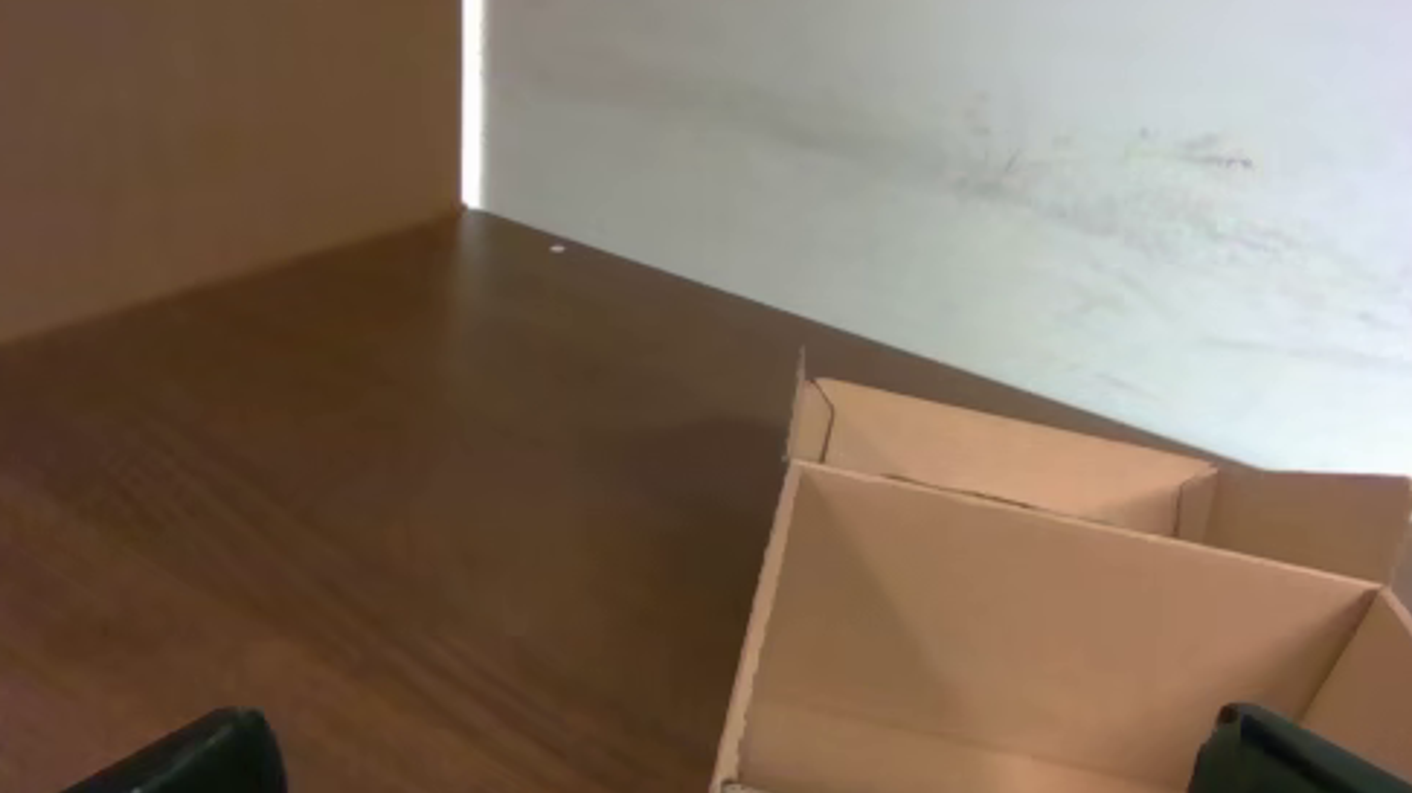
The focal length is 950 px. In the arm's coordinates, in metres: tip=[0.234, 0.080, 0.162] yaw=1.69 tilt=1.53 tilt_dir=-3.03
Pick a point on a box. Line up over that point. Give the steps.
Box: at (1047, 588)
Spot straight below the gripper: below the image
Gap right in the image ≈ 0.111 m
Gap up in the image ≈ 0.173 m
Image right, in the arm's axes = (cos(yaw), sin(yaw)) = (cos(1.69), sin(1.69)) = (-0.119, 0.993)
Image up, in the arm's axes = (-sin(yaw), cos(yaw)) = (-0.993, -0.119)
Move = gap right * image right + gap up * image up = 0.111 * (-0.119, 0.993) + 0.173 * (-0.993, -0.119) = (-0.185, 0.090) m
Goal = tip + move = (0.234, 0.080) + (-0.185, 0.090) = (0.049, 0.170) m
Length of the move = sqrt((-0.185)^2 + 0.090^2) = 0.206 m
Lined up before the move (within 0.02 m)? 0.206 >= 0.02, so no
